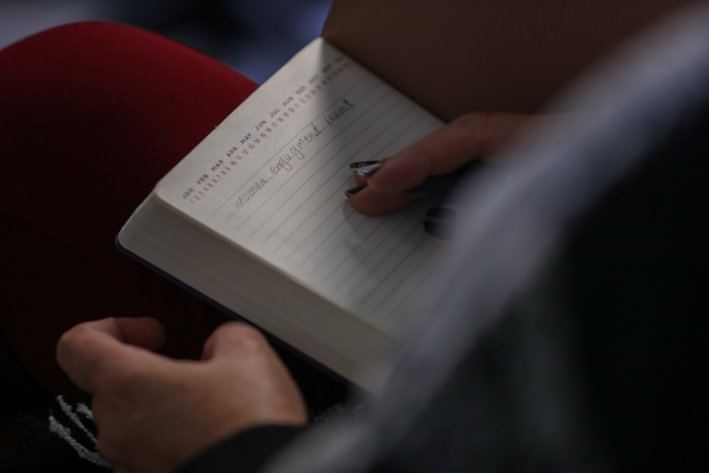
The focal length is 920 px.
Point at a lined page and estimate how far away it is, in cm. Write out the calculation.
Position in the image: (308, 186)
Endpoints: (248, 98), (412, 313)
Span in the image = √((412 - 248)² + (313 - 98)²) = 270 px
Physical span ≈ 11.0 cm
Depth = focal length × physical span / span in the image = 920 × 11.0 / 270 = 37.5 cm
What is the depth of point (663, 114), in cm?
28.4
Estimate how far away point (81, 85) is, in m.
0.43
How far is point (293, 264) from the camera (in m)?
0.35
